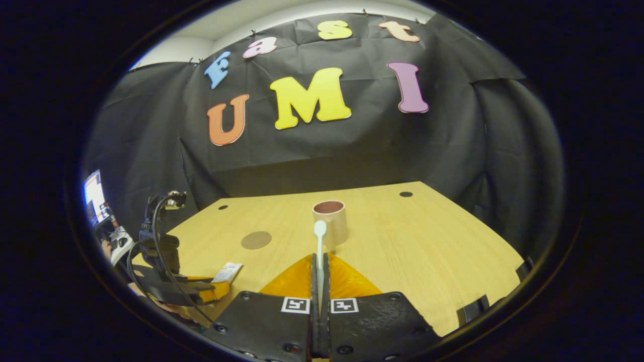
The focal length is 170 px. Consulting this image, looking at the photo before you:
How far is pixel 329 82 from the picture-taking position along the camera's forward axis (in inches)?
23.47

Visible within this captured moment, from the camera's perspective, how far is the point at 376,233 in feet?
1.229

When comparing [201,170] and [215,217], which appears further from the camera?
[201,170]

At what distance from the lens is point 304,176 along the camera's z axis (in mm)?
749

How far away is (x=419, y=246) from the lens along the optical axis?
0.289 meters

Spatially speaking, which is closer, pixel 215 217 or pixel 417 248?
pixel 417 248

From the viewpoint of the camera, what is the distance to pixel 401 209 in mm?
474

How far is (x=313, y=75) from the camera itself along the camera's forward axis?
595 mm

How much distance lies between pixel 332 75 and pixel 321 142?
385 mm

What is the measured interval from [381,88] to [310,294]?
78.5 centimetres

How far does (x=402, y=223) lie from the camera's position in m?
0.393

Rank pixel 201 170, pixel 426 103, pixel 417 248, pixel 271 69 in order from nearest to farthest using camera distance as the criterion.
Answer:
1. pixel 417 248
2. pixel 426 103
3. pixel 271 69
4. pixel 201 170

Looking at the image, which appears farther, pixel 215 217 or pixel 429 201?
pixel 215 217

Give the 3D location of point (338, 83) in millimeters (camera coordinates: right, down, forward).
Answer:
(65, -522, 593)

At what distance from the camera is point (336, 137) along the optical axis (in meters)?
0.667

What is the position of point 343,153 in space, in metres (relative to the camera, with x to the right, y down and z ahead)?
(0.087, -0.159, 0.687)

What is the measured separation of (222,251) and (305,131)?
0.619m

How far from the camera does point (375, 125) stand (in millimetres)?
623

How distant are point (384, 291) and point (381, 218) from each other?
267 millimetres

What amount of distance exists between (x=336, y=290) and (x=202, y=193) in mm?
1077

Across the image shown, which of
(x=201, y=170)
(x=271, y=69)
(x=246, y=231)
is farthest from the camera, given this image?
(x=201, y=170)

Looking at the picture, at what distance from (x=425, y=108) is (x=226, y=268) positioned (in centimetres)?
95.2

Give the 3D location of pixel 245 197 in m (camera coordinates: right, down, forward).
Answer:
(-0.429, 0.078, 0.803)
